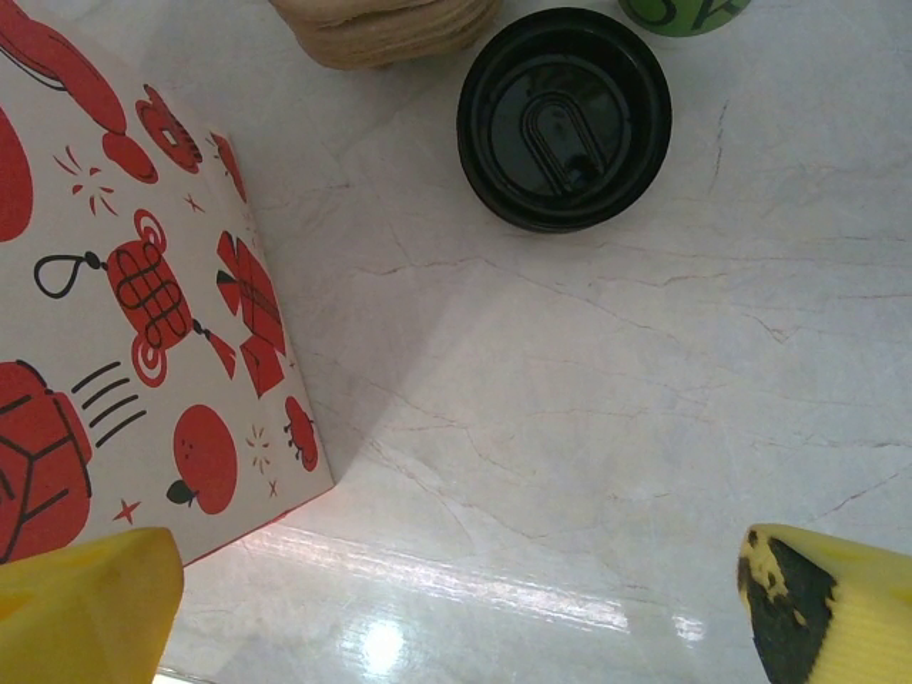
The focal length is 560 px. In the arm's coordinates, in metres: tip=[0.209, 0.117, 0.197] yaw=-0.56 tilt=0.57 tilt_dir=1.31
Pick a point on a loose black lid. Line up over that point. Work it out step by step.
Loose black lid: pixel (565, 117)
Going straight down, the gripper lands at: (526, 446)
Gap right in the picture ~ 0.022 m
Gap up in the picture ~ 0.151 m
Picture right, in the arm's axes = (cos(yaw), sin(yaw)) = (cos(-0.56), sin(-0.56)) = (0.847, -0.531)
Picture up, in the arm's axes = (-sin(yaw), cos(yaw)) = (0.531, 0.847)
Move = gap right * picture right + gap up * picture up = 0.022 * (0.847, -0.531) + 0.151 * (0.531, 0.847) = (0.099, 0.116) m
Goal = tip + move = (0.209, 0.117) + (0.099, 0.116) = (0.308, 0.233) m
Length of the move = sqrt(0.099**2 + 0.116**2) = 0.153 m
Lined up before the move (within 0.02 m)? 0.153 >= 0.02, so no
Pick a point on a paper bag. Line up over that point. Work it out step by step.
Paper bag: pixel (143, 285)
Going straight down, the gripper lands at: (526, 446)
Gap right in the picture ~ -0.115 m
Gap up in the picture ~ 0.063 m
Picture right, in the arm's axes = (cos(yaw), sin(yaw)) = (cos(-0.56), sin(-0.56)) = (0.847, -0.531)
Picture up, in the arm's axes = (-sin(yaw), cos(yaw)) = (0.531, 0.847)
Move = gap right * picture right + gap up * picture up = -0.115 * (0.847, -0.531) + 0.063 * (0.531, 0.847) = (-0.064, 0.114) m
Goal = tip + move = (0.209, 0.117) + (-0.064, 0.114) = (0.145, 0.231) m
Length of the move = sqrt((-0.064)**2 + 0.114**2) = 0.131 m
Lined up before the move (within 0.02 m)? 0.131 >= 0.02, so no
